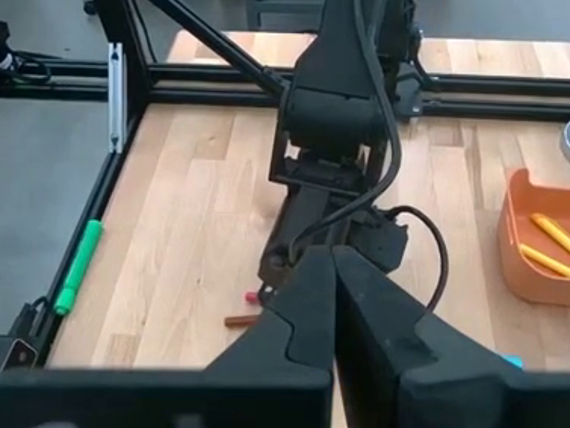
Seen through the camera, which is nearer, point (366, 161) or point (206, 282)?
point (366, 161)

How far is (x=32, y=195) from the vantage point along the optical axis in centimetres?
168.4

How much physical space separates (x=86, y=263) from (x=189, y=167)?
18.5 centimetres

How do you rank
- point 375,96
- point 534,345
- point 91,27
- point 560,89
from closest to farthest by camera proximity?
point 375,96
point 534,345
point 560,89
point 91,27

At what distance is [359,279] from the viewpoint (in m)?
0.09

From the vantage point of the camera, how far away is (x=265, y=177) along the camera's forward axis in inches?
25.62

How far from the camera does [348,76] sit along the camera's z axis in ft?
1.11

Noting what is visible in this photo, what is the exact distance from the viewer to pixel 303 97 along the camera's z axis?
344 millimetres

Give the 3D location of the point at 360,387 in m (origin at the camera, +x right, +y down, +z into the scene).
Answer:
(0.012, 0.027, 0.077)

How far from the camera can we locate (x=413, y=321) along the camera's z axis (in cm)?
7.1

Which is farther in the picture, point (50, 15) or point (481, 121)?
point (50, 15)

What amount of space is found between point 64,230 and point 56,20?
1204 mm

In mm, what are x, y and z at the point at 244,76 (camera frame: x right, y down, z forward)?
(-59, -200, 697)

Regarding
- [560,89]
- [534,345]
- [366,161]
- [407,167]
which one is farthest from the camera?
[560,89]

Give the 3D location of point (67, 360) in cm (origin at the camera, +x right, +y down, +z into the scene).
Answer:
(-22.9, 15.4, 51.0)

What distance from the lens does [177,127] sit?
71.2cm

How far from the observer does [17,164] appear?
5.818 feet

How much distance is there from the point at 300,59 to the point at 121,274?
352 mm

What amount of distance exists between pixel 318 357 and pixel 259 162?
2.016ft

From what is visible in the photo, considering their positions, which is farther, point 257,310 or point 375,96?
point 257,310

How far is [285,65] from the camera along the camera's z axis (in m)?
0.79

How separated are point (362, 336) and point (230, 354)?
2.3 centimetres

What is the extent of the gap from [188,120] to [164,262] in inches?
9.57
